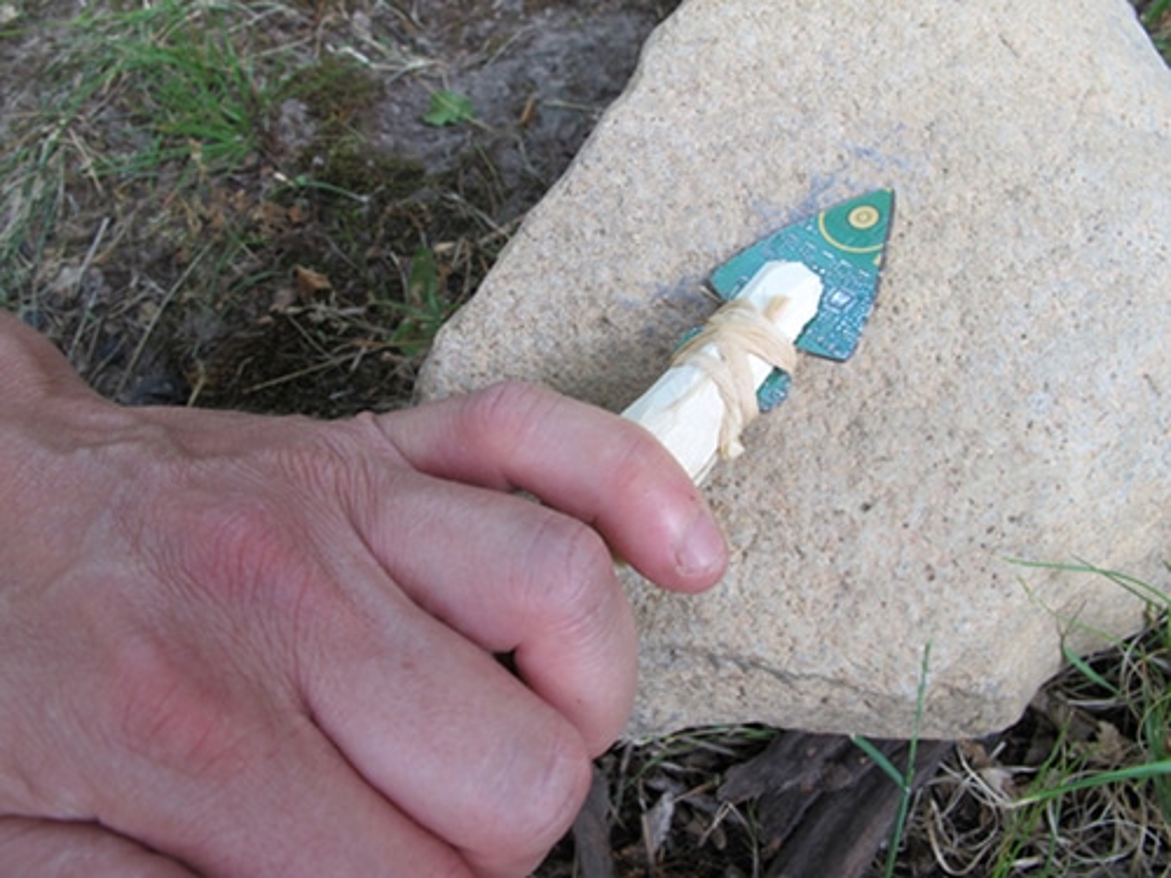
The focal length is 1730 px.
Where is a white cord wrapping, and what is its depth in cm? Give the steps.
Location: (734, 361)
Edges: (720, 455), (750, 303)
Size in the image = √((750 − 720)² + (455 − 303)²) = 155 px
Real size ≈ 2.6 cm
Distance from the camera = focal length × real size / size in the image = 1730 × 2.6 / 155 = 29.0 cm
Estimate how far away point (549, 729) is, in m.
0.23
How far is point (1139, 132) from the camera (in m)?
0.33
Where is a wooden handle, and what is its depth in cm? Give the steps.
Location: (729, 368)
Edges: (668, 448), (806, 268)
Size in the image = √((806 − 668)² + (448 − 268)²) = 227 px
Real size ≈ 3.8 cm
Distance from the camera = focal length × real size / size in the image = 1730 × 3.8 / 227 = 29.0 cm
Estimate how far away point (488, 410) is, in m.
0.27
